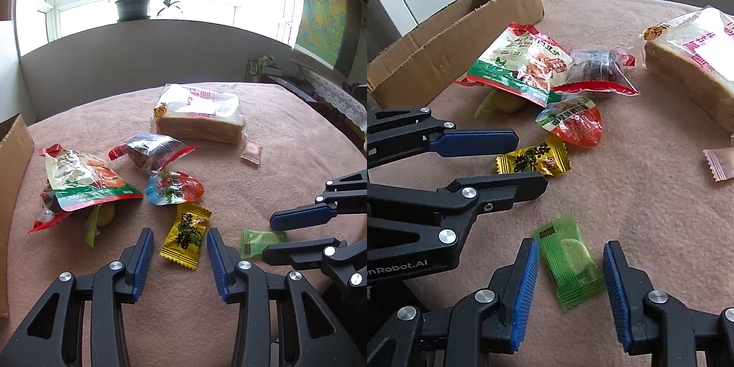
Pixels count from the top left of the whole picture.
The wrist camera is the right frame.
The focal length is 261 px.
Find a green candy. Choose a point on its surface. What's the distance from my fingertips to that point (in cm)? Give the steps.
Where the fingertips would meet: pixel (569, 252), depth ≈ 12.9 cm
Green candy: pixel (573, 265), depth ≈ 12.3 cm
Ahead = object depth - fingertip depth = 12.3 - 12.9 = -0.6 cm
Right of the fingertips ≈ 0.2 cm
Down from the fingertips ≈ 0.5 cm
Distance = sqrt(ahead^2 + right^2 + down^2) = sqrt((-0.6)^2 + 0.2^2 + 0.5^2) = 0.8 cm
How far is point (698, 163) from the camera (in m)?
0.139
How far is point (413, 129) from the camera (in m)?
0.138
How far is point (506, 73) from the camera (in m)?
0.186
